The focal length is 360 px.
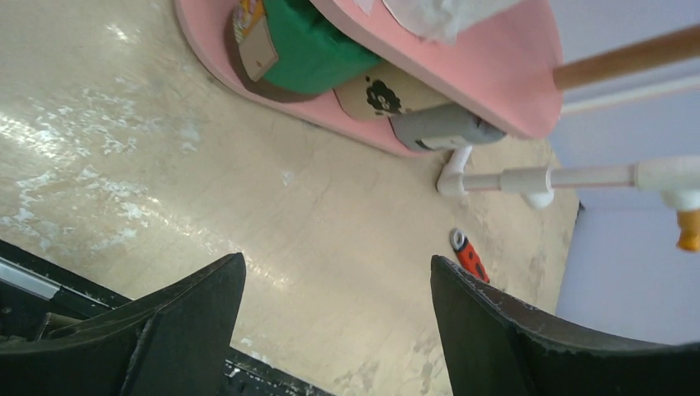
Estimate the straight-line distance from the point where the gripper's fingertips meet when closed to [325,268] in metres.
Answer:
0.292

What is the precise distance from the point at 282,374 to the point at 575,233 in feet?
3.056

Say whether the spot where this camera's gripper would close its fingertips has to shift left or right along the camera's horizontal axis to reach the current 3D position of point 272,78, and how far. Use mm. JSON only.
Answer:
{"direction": "left", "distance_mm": 65}

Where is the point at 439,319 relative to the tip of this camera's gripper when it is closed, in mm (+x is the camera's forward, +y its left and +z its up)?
(-17, -39, -20)

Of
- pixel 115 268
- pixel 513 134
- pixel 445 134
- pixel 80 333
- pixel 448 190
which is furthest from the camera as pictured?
pixel 448 190

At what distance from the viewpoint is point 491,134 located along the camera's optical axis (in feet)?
1.346

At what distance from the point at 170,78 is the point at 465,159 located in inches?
17.13

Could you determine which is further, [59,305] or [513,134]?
[513,134]

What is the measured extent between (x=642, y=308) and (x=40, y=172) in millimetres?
1079

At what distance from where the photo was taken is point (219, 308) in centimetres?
11.8

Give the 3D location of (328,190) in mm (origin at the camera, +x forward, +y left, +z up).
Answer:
(439, 32, 12)

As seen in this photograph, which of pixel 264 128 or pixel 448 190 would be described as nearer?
pixel 264 128

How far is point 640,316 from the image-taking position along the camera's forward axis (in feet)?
2.608

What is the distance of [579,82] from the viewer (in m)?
0.402

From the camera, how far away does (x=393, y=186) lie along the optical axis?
51.3 cm

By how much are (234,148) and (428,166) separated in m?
0.312

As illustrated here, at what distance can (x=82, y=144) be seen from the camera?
284 millimetres

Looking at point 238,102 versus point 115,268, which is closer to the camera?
point 115,268

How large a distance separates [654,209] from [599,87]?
0.434 metres

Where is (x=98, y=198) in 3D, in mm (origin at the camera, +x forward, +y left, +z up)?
(290, 210, 1)

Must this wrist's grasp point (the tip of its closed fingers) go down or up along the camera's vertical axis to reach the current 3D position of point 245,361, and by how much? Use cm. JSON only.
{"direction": "down", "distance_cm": 14.2}

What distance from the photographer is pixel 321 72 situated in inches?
11.73

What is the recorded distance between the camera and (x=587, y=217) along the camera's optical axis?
1.028 meters

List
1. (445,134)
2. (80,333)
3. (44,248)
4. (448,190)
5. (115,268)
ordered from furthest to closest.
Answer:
(448,190) → (445,134) → (115,268) → (44,248) → (80,333)

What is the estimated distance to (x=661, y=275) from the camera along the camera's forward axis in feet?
2.683

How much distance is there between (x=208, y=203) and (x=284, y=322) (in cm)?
15.5

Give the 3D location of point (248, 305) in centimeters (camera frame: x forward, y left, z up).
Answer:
(37.0, 11.0, -11.0)
